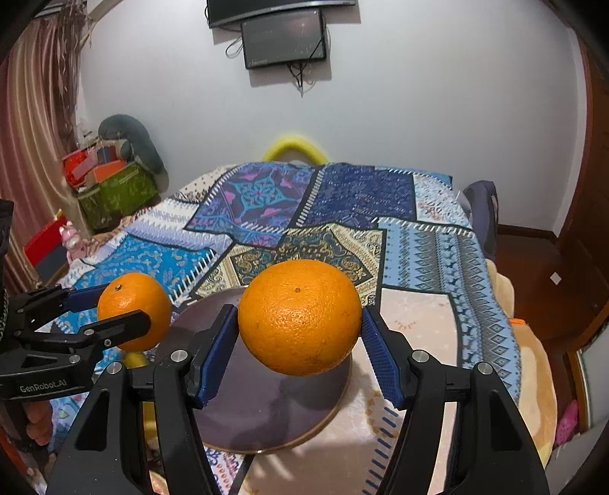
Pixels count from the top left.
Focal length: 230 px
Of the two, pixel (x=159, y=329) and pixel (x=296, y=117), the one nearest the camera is pixel (x=159, y=329).
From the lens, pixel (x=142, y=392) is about 5.8 cm away.
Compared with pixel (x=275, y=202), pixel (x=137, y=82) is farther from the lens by 50.5 cm.
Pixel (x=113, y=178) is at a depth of 104.8 cm.
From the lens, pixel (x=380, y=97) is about 92.2 cm away.
